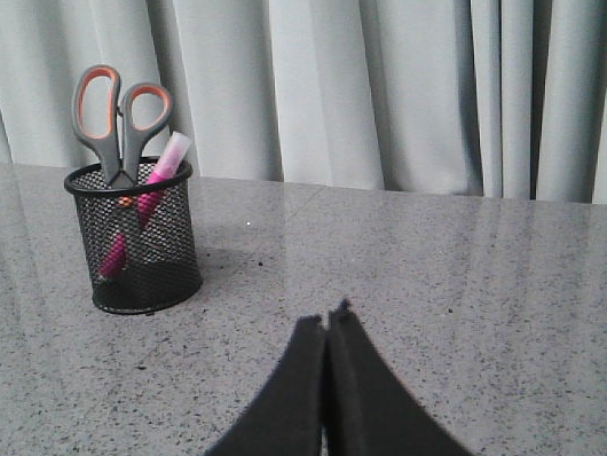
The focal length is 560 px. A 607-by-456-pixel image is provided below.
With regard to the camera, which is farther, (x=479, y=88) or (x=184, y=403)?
(x=479, y=88)

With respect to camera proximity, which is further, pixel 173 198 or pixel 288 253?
pixel 288 253

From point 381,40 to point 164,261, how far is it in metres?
0.370

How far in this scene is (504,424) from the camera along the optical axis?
0.294 meters

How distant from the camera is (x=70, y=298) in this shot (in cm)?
45.0

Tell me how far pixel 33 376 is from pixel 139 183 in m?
0.169

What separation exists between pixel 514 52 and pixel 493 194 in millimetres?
157

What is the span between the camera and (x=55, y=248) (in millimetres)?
546

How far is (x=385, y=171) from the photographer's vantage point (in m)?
0.689

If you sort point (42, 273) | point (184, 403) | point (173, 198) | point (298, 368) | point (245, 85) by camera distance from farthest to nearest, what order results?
1. point (245, 85)
2. point (42, 273)
3. point (173, 198)
4. point (184, 403)
5. point (298, 368)

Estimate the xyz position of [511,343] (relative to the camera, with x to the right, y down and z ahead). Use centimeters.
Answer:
(13.4, 7.4, 36.0)

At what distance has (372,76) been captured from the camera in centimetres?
64.8

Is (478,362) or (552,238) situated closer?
(478,362)

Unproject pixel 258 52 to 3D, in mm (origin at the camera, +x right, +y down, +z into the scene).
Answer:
(-55, -216, 684)

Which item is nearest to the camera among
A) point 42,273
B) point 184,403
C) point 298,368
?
point 298,368

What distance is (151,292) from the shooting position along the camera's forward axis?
16.93 inches

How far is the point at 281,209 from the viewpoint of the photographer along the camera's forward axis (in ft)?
2.012

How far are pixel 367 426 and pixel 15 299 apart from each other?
0.446m

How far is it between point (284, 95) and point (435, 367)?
1.386 feet

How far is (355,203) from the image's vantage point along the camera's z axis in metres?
0.619

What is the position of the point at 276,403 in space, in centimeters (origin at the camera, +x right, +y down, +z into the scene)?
(-0.4, 2.5, 8.1)

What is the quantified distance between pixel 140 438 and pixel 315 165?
0.441 meters

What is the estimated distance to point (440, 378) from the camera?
0.332 meters
